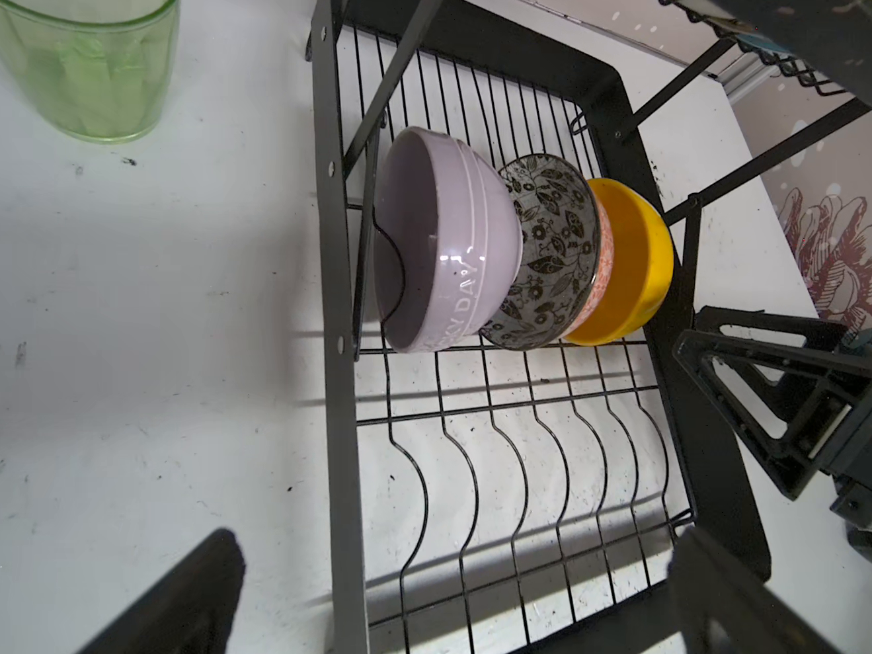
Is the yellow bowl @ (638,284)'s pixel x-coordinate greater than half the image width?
Yes
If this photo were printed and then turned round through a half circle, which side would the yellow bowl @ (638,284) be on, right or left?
Left
